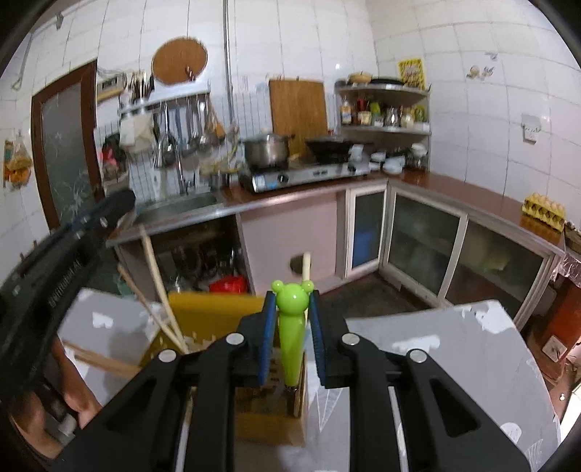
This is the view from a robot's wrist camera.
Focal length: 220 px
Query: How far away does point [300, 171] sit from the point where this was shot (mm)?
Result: Maybe 1075 mm.
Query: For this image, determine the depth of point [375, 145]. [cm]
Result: Approximately 170.5 cm.
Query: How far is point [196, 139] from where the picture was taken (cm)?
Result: It's 117.4 cm away.
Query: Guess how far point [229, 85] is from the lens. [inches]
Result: Approximately 45.3 in.
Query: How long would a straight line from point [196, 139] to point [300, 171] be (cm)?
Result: Best guess: 68.0 cm.
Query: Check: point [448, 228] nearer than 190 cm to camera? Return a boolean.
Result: True
